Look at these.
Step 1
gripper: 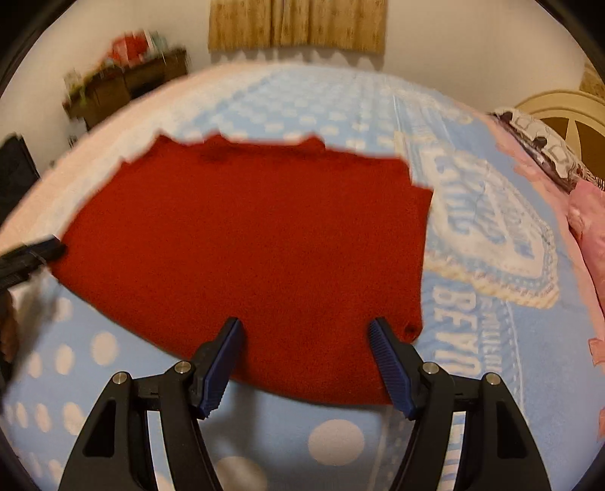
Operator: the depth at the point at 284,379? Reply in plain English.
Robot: The depth at the point at 284,379 is 11.2cm.
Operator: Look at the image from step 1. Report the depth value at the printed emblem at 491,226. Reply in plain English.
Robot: The printed emblem at 491,226 appears at a camera distance of 21.9cm.
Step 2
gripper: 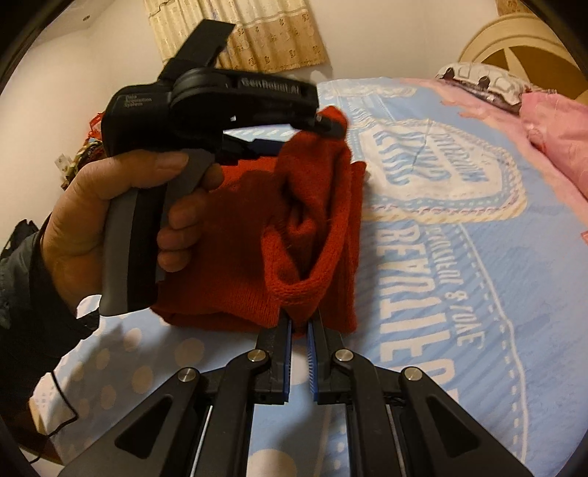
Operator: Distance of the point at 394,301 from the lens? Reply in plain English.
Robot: The distance from the camera to the point at 394,301 is 15.0cm.
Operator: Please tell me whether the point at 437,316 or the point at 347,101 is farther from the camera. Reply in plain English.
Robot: In terms of distance to the camera, between the point at 437,316 and the point at 347,101 the larger belongs to the point at 347,101.
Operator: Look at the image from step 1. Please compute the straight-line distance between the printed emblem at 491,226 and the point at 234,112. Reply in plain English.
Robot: The actual distance between the printed emblem at 491,226 and the point at 234,112 is close to 47.8cm.
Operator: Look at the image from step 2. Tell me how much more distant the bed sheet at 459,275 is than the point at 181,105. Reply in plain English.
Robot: The additional distance from the camera to the bed sheet at 459,275, beyond the point at 181,105, is 6.5cm.
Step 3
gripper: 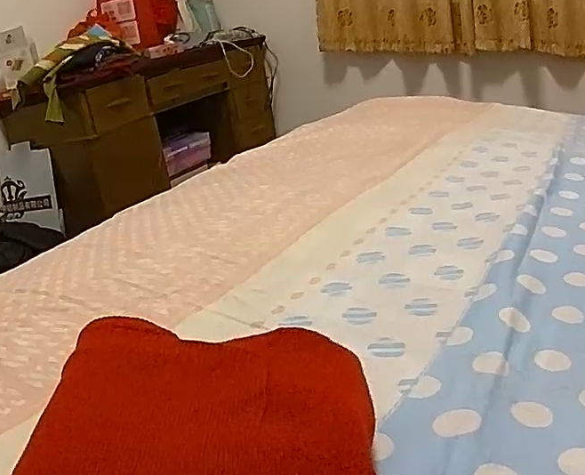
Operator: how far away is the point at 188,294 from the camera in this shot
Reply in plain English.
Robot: The depth of the point at 188,294 is 52.6cm.
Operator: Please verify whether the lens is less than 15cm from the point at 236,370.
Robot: no
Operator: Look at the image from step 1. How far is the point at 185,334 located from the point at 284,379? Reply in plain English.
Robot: The vector from the point at 185,334 to the point at 284,379 has a length of 6.6cm.
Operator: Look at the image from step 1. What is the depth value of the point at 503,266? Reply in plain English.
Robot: The z-distance from the camera to the point at 503,266 is 18.4cm.
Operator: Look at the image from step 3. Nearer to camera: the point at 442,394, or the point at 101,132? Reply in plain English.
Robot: Of the point at 442,394 and the point at 101,132, nearest the camera position is the point at 442,394.
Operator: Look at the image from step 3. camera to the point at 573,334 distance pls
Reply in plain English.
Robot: The point at 573,334 lies at roughly 40.3cm from the camera.
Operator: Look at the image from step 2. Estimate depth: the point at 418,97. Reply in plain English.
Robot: The point at 418,97 is at a depth of 49.3cm.
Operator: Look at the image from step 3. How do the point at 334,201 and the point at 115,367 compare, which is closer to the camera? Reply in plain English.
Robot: Depth-wise, of the point at 334,201 and the point at 115,367, the nearer is the point at 115,367.
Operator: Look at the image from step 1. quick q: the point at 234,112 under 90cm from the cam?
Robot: yes
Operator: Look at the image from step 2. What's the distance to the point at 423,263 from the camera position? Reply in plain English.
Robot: Seen from the camera, the point at 423,263 lies at a depth of 16.7cm.
